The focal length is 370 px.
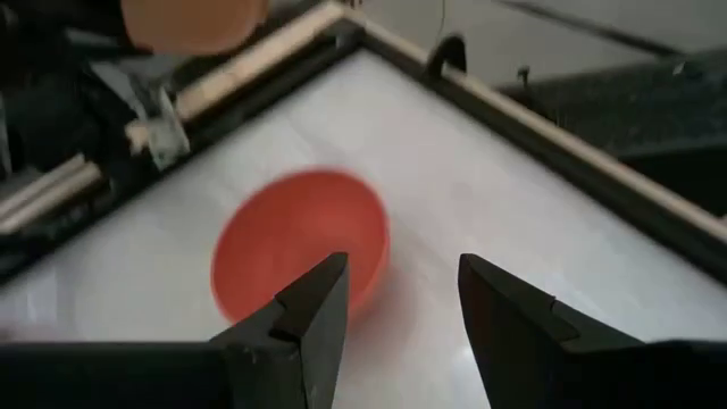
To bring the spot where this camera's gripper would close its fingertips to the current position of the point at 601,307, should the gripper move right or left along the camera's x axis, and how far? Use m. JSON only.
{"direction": "right", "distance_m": 0.164}

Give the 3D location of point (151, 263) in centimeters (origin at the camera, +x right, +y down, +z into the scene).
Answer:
(-25.3, 6.5, 42.5)

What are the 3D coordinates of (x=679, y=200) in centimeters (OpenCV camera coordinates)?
(24.9, -0.6, 28.9)

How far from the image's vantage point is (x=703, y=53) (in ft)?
2.323

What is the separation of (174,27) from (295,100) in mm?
295

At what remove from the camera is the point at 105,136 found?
447mm

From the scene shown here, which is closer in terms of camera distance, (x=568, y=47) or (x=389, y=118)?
(x=389, y=118)

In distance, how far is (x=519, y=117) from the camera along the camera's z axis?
1.265 feet

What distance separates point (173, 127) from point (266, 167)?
0.442 feet

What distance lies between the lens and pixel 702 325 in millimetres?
247

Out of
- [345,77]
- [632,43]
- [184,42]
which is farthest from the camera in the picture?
[632,43]

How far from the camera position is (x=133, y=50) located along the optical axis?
26.0cm

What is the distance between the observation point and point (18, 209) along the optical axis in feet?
1.591

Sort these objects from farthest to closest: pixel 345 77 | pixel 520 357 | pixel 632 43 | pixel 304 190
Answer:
1. pixel 632 43
2. pixel 345 77
3. pixel 304 190
4. pixel 520 357

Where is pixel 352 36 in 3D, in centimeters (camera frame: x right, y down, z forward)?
(-2.3, -25.3, 54.0)

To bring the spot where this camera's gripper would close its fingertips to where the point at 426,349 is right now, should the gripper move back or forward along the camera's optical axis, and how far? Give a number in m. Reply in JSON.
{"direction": "forward", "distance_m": 0.178}

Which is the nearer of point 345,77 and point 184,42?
point 184,42

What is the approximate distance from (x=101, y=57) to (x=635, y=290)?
0.423 meters

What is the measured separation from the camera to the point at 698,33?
1382 millimetres

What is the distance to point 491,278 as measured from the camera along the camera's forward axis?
8.4cm

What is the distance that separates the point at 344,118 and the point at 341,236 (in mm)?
196

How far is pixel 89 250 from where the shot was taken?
467 millimetres

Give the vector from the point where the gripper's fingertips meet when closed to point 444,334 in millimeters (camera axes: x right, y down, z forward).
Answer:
(50, 83, 182)

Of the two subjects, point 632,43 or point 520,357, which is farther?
point 632,43

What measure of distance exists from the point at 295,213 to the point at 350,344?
14.0 centimetres

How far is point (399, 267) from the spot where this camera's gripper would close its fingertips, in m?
0.231

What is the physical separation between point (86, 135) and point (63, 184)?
12.1cm
